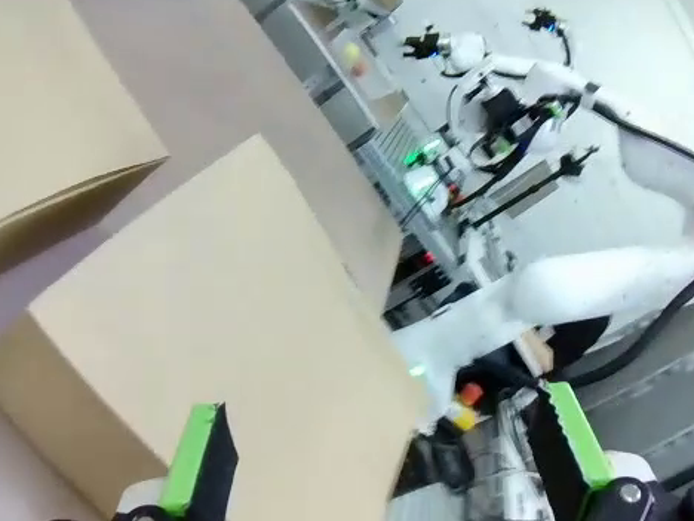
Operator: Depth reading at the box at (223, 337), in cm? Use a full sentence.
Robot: The range from the camera to the box at (223, 337) is 32cm.
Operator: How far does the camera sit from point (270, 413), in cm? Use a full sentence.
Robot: The z-distance from the camera to point (270, 413) is 32cm.
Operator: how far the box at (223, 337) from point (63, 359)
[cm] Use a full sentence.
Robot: The estimated distance from point (63, 359) to the box at (223, 337) is 12cm.
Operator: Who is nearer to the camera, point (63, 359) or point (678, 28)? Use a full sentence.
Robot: Between point (63, 359) and point (678, 28), the lens is nearest to point (63, 359).
